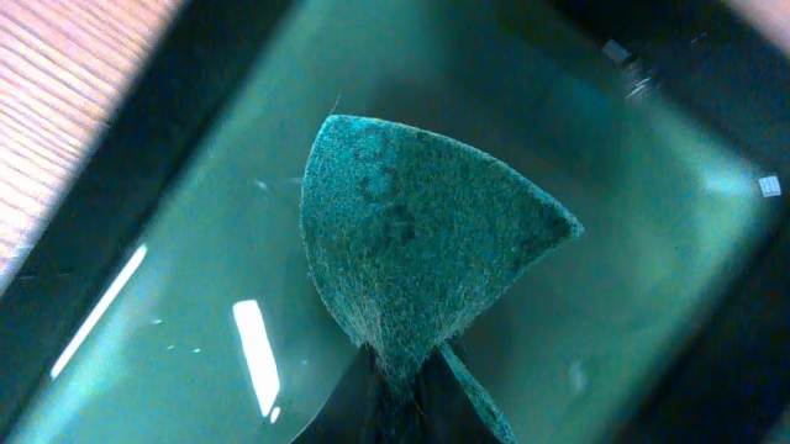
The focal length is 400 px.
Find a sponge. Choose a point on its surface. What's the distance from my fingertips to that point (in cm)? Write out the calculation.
Where the fingertips would meet: at (394, 364), depth ≈ 9.5 cm
Sponge: at (428, 223), depth ≈ 8.3 cm
Ahead = object depth - fingertip depth = 8.3 - 9.5 = -1.2 cm
Right of the fingertips ≈ 0.7 cm
Down from the fingertips ≈ -3.3 cm
Distance = √(ahead² + right² + down²) = √((-1.2)² + 0.7² + (-3.3)²) = 3.6 cm
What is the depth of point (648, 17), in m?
0.116
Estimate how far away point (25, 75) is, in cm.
11.8
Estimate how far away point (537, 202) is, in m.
0.085
